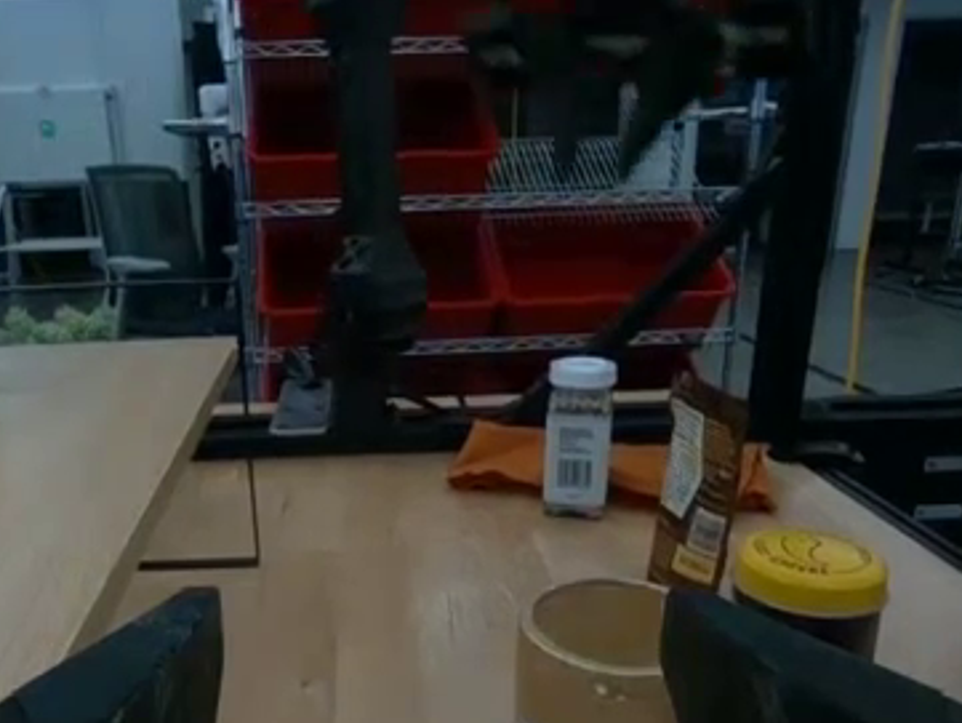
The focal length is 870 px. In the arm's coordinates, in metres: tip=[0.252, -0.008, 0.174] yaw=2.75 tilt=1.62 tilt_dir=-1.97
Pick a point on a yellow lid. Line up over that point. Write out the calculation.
Yellow lid: at (808, 574)
Going straight down, the gripper lands: below the picture
Gap right in the picture ≈ 0.139 m
Gap up in the picture ≈ 0.170 m
Picture right, in the arm's axes = (cos(yaw), sin(yaw)) = (cos(2.75), sin(2.75)) = (-0.924, 0.382)
Picture up, in the arm's axes = (-sin(yaw), cos(yaw)) = (-0.382, -0.924)
Move = gap right * picture right + gap up * picture up = 0.139 * (-0.924, 0.382) + 0.170 * (-0.382, -0.924) = (-0.193, -0.104) m
Target = tip + move = (0.252, -0.008) + (-0.193, -0.104) = (0.059, -0.112) m
Distance to move = sqrt((-0.193)^2 + (-0.104)^2) = 0.219 m
Already lined up (within 0.02 m)? 0.219 >= 0.02, so no
